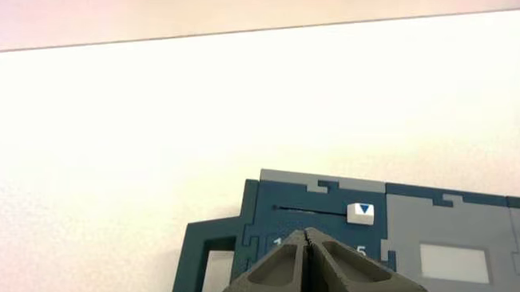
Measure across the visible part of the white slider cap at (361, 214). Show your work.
True size ≈ 1.9 cm
Edge pixels: (347, 214), (374, 214)
Apparent size = 374 − 347 = 27 px
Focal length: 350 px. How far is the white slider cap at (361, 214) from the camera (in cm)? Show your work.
Distance = focal length × true size ÷ apparent size = 350 × 1.9 ÷ 27 = 24.6 cm
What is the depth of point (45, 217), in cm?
33.8
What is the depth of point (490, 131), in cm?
41.1
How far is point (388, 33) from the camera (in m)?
0.473
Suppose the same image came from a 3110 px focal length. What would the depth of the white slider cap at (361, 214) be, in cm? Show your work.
Distance = focal length × true size ÷ apparent size = 3110 × 1.9 ÷ 27 = 218.9 cm
